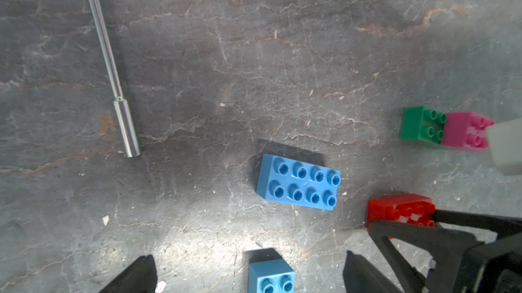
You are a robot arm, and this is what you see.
[request] is the gripper right of the screwdriver shaft at 110,66
[reply] Yes.
[request] is the gripper right of the long blue brick at 298,182
[reply] No.
[request] With 0.03m more along my pointing direction, would I still be short of the long blue brick at 298,182?
[reply] Yes.
